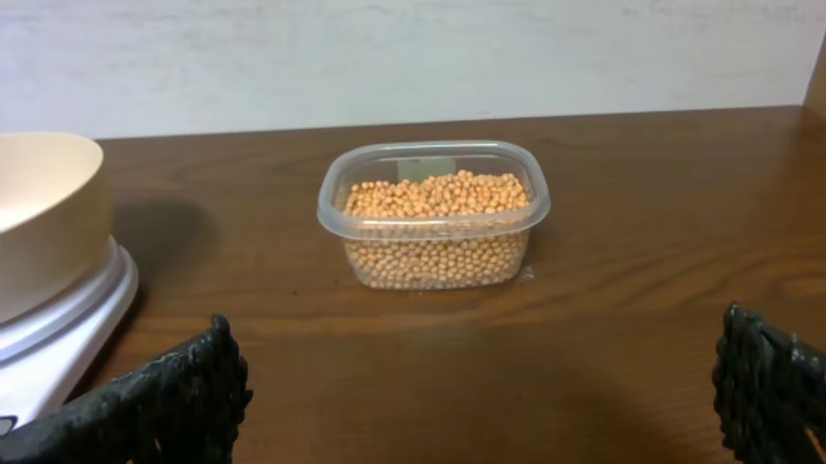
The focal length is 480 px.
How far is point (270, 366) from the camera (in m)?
0.29
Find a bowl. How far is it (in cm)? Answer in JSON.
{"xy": [37, 191], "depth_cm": 34.2}
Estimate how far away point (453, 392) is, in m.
0.28
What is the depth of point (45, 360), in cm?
27.4
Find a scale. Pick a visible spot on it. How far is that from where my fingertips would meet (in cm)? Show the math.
Where the fingertips would meet: pixel (469, 371), depth ~ 9.5 cm
Scale: pixel (54, 338), depth ~ 28.2 cm
Forward = object depth - fingertip depth = 28.2 - 9.5 = 18.7 cm
Right of the fingertips ~ -24.6 cm
Down from the fingertips ~ 5.1 cm
Distance = sqrt(forward**2 + right**2 + down**2) = sqrt(18.7**2 + (-24.6)**2 + 5.1**2) = 31.3 cm
